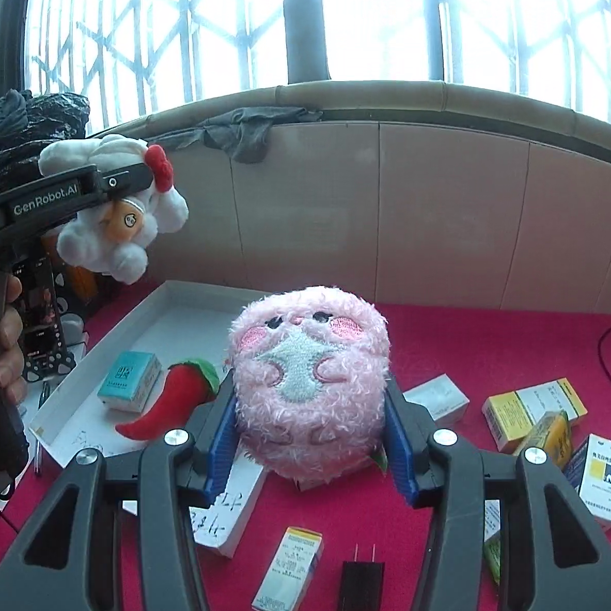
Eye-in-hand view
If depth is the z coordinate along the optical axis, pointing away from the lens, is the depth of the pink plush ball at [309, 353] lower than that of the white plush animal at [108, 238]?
yes
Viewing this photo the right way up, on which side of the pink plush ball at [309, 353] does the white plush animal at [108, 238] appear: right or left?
left
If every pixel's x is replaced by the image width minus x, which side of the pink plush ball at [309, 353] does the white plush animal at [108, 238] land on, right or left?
right
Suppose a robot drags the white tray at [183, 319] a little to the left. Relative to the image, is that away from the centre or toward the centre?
away from the centre
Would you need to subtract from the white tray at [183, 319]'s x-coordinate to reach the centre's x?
no
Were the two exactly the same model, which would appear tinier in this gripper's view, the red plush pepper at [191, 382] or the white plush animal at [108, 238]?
the red plush pepper
